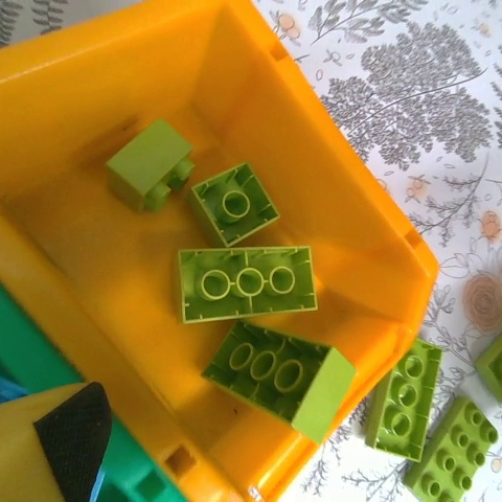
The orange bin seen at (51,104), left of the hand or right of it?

left

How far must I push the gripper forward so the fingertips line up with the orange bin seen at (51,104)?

73 mm

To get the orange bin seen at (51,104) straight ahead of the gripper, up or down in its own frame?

up

